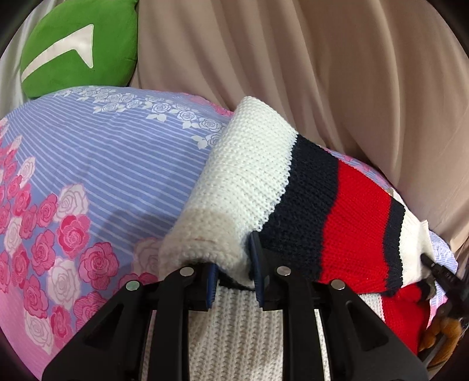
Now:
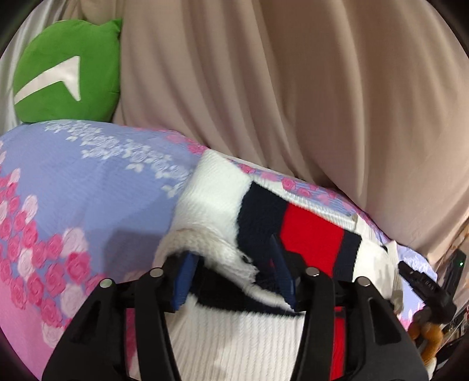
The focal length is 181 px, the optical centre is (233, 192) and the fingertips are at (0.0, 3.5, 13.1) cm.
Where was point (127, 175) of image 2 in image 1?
[146, 124]
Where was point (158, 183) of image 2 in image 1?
[186, 133]
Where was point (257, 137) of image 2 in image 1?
[288, 101]
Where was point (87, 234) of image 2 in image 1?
[90, 191]
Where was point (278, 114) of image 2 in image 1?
[312, 74]
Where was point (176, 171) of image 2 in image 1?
[206, 122]
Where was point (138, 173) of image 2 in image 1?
[161, 123]
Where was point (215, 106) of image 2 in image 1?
[242, 67]
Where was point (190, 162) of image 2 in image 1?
[219, 119]
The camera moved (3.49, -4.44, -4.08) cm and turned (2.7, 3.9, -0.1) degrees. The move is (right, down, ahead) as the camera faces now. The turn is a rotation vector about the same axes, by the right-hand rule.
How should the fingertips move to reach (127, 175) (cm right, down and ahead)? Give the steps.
Same point in image 1: (146, 124)
Lens distortion: too large to triangulate
Depth ≈ 21.4 cm
Right of the camera ≈ -14.4 cm
Down from the camera ≈ -2.4 cm
Offset = (right, down, depth) - fingertips = (-14.4, -2.4, 21.4) - (0.0, 3.5, 13.1) = (-14.4, -5.9, 8.3) cm
Is that point where the fingertips would close? no
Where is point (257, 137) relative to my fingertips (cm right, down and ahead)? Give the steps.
Same point in image 1: (288, 101)
Lens distortion: too large to triangulate
Depth ≈ 34.0 cm
Right of the camera ≈ 4.6 cm
Down from the camera ≈ -10.7 cm
Offset = (right, down, depth) - fingertips = (4.6, -10.7, 34.0) - (0.0, 3.5, 13.1) = (4.6, -14.2, 20.9) cm
Is that point where the fingertips would close? no
